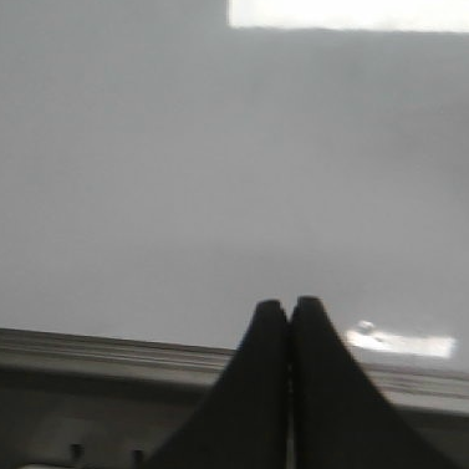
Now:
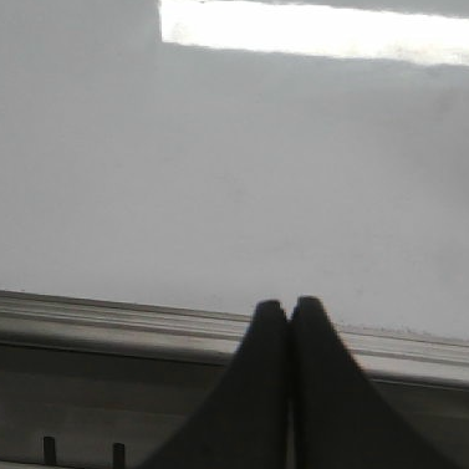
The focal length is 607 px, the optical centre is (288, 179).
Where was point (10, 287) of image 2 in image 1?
[100, 331]
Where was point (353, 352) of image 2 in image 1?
[420, 394]
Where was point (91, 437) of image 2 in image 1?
hidden
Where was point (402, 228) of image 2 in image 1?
[466, 268]
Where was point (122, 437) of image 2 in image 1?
hidden
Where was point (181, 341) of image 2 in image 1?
hidden
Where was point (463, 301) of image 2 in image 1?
out of view
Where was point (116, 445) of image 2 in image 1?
hidden
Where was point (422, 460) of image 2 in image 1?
on the gripper
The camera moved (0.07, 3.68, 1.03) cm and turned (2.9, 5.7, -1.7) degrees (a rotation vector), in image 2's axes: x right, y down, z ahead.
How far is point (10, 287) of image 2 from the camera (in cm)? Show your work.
In image 1: (100, 331)
Lens distortion: small
Corrected for the turn = (100, 331) rotated by (-2.9, -5.7, 1.7) degrees = (23, 364)
Disparity in y = 364 - 287 = 77 px
Pixels from centre = 364 - 179 = 185 px
Depth = (focal length * move down - pixels from centre * move ahead) / disparity = (607 * 3.68 - 185 * 1.03) / 77 = (2233.76 - 190.55) / 77 = 2043.21 / 77 = 26.5 cm
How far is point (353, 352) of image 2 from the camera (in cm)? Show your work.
In image 1: (420, 394)
Lens distortion: small
Corrected for the turn = (420, 394) rotated by (-2.9, -5.7, 1.7) degrees = (353, 428)
Disparity in y = 428 - 352 = 76 px
Pixels from centre = 428 - 179 = 249 px
Depth = (focal length * move down - pixels from centre * move ahead) / disparity = (607 * 3.68 - 249 * 1.03) / 76 = (2233.76 - 256.47) / 76 = 1977.29 / 76 = 26.0 cm
